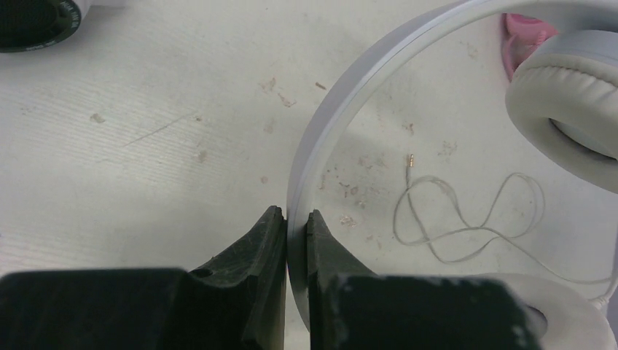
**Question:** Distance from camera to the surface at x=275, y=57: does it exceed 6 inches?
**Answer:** Yes

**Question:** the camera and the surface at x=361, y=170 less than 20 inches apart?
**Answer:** Yes

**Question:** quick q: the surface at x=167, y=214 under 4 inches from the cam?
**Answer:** No

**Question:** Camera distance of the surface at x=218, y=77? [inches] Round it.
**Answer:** 11 inches

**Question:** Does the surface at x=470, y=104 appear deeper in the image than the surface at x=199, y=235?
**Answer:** Yes

